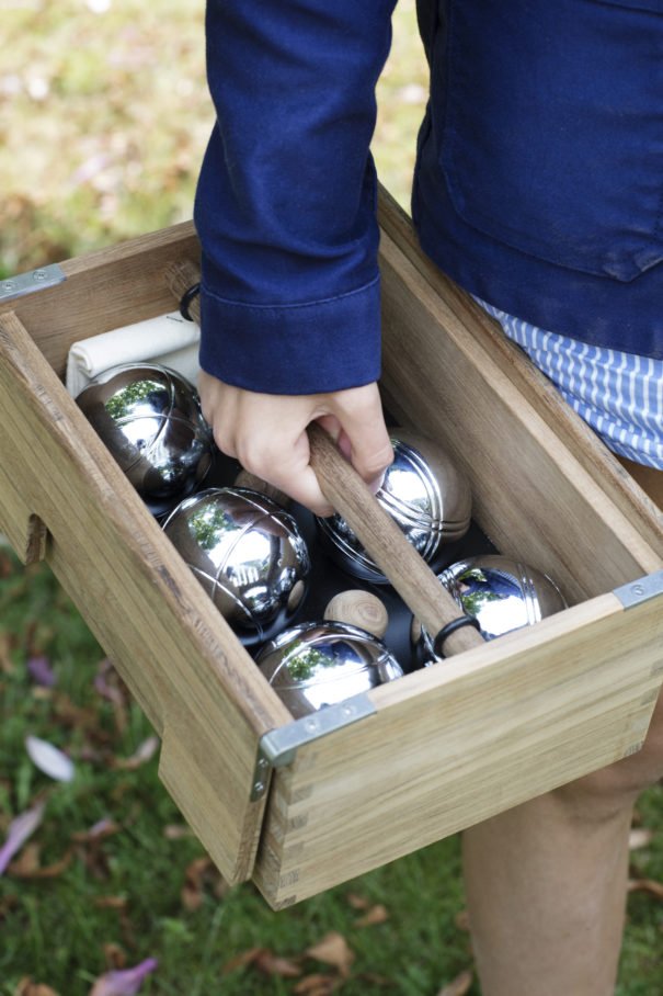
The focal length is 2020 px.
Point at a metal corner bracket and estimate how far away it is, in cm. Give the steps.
Pixel: (304, 734)
Edge pixels: (253, 773), (367, 695)
Apparent span = √((367 - 253)² + (773 - 695)²) = 138 px
Real span ≈ 5.6 cm
Depth = focal length · real span / apparent span = 2020 · 5.6 / 138 = 82.0 cm
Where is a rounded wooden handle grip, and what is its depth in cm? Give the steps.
Pixel: (387, 543)
Edge pixels: (308, 429), (466, 648)
Apparent span = √((466 - 308)² + (648 - 429)²) = 270 px
Real span ≈ 12.2 cm
Depth = focal length · real span / apparent span = 2020 · 12.2 / 270 = 91.3 cm
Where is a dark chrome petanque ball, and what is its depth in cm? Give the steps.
Pixel: (409, 506)
Edge pixels: (340, 566), (454, 464)
Apparent span = √((454 - 340)² + (566 - 464)²) = 153 px
Real span ≈ 7.5 cm
Depth = focal length · real span / apparent span = 2020 · 7.5 / 153 = 99.0 cm
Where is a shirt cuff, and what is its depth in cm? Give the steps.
Pixel: (293, 341)
Edge pixels: (201, 343), (378, 341)
Apparent span = √((378 - 201)² + (343 - 341)²) = 177 px
Real span ≈ 7.8 cm
Depth = focal length · real span / apparent span = 2020 · 7.8 / 177 = 89.0 cm
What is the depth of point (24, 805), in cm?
133.2
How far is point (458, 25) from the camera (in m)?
0.893
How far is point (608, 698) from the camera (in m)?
0.925
